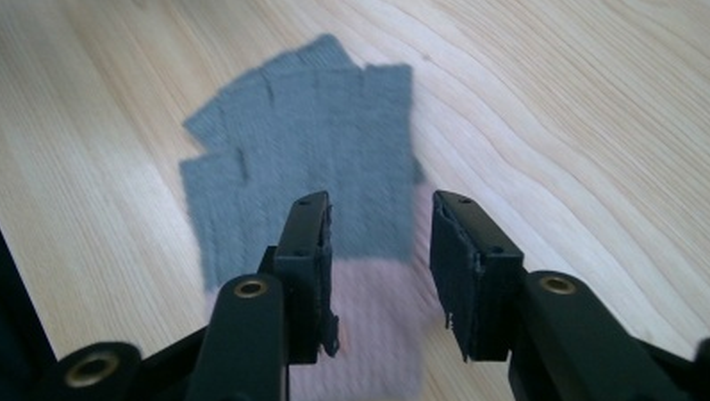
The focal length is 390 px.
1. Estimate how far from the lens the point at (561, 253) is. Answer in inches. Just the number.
7.0
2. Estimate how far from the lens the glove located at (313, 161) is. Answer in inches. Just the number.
7.4
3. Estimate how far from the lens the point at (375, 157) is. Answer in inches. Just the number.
7.3
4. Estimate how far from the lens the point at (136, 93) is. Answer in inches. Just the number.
8.4
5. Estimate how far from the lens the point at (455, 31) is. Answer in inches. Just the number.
8.4
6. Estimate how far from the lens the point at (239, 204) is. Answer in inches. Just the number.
7.3
